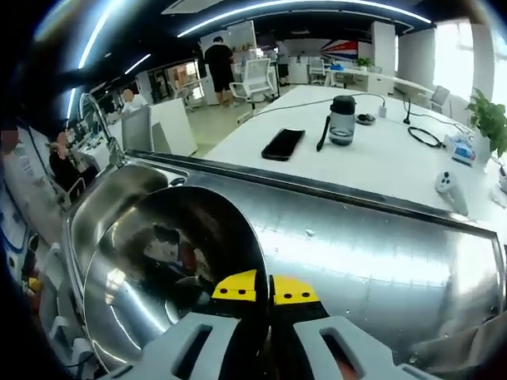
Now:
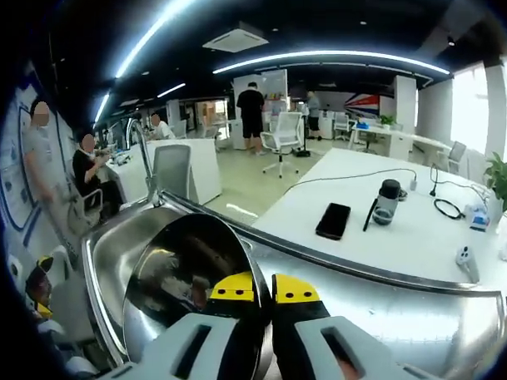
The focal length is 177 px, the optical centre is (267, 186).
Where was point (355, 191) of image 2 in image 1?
[312, 116]
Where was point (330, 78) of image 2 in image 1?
[302, 25]
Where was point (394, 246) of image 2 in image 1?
[354, 165]
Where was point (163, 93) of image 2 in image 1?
[130, 68]
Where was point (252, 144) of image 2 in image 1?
[225, 97]
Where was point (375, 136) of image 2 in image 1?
[352, 78]
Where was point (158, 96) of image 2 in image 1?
[125, 72]
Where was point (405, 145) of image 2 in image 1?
[383, 86]
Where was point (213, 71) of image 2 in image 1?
[177, 35]
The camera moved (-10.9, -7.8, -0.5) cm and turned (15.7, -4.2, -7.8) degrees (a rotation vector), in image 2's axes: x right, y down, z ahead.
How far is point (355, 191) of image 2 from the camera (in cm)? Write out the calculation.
In image 1: (312, 116)
Lens distortion: too large to triangulate
Depth ~ 64.3 cm
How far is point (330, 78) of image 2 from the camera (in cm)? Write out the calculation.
In image 1: (302, 25)
Lens distortion: too large to triangulate
Depth ~ 476.8 cm
